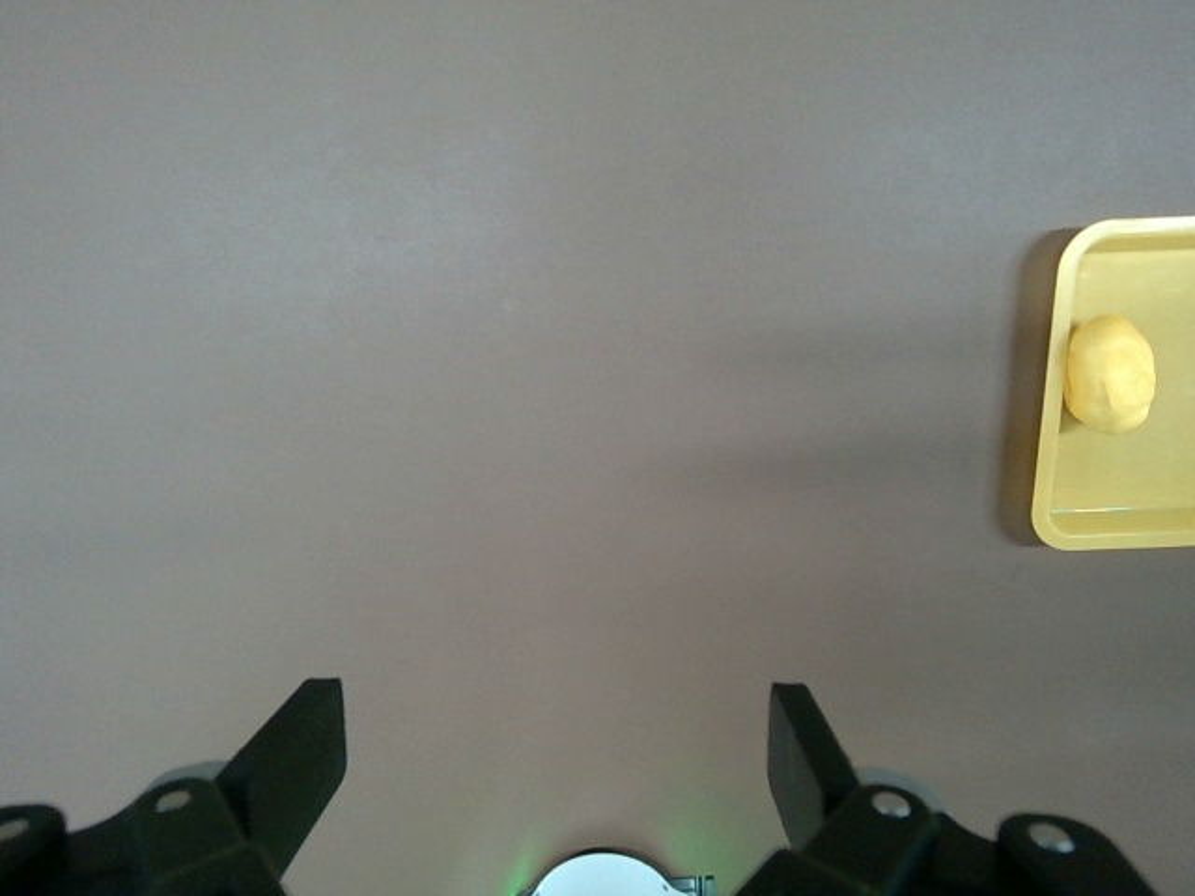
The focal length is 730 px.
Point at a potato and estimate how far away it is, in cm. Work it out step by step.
Location: (1111, 372)
Endpoints: (1107, 431), (1114, 316)
Size in pixels = √((1114 − 1107)² + (431 − 316)²) = 115 px
Physical size ≈ 8.9 cm
Depth = focal length × physical size ÷ size in pixels = 730 × 8.9 ÷ 115 = 56.5 cm
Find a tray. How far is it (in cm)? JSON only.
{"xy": [1123, 523], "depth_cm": 60.3}
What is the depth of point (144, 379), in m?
0.591
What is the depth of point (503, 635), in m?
0.636
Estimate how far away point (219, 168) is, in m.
0.554
